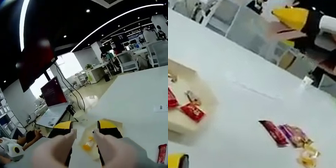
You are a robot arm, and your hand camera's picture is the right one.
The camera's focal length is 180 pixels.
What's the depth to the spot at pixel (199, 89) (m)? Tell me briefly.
The spot at pixel (199, 89) has a depth from the camera of 0.383 m.
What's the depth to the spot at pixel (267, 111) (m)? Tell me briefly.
The spot at pixel (267, 111) has a depth from the camera of 0.547 m.
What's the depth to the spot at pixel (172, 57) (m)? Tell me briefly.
The spot at pixel (172, 57) has a depth from the camera of 0.467 m.
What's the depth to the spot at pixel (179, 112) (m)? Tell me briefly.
The spot at pixel (179, 112) has a depth from the camera of 0.300 m.
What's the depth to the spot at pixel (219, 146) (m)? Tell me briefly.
The spot at pixel (219, 146) has a depth from the camera of 0.302 m.
